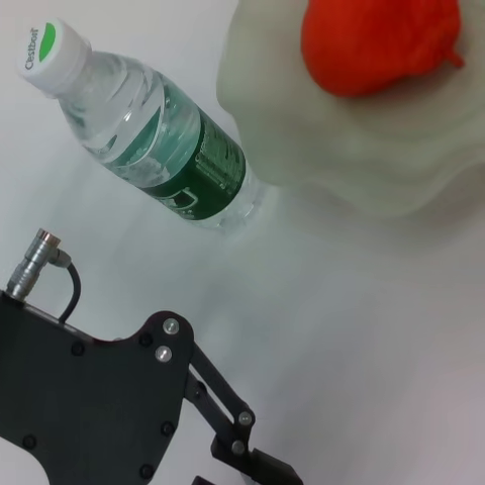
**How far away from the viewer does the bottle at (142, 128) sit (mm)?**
The camera is 315 millimetres from the bottle at (142, 128).

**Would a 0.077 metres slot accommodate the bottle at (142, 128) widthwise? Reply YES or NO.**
YES

